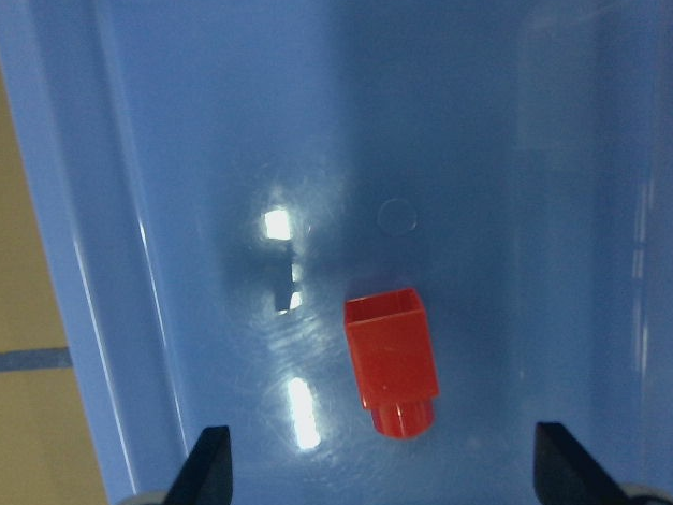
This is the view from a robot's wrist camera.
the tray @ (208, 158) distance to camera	19.9 centimetres
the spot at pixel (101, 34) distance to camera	18.8 centimetres
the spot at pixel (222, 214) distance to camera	20.4 centimetres
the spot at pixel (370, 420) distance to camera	22.5 centimetres
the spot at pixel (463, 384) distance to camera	21.9 centimetres
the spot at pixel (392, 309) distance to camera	19.7 centimetres
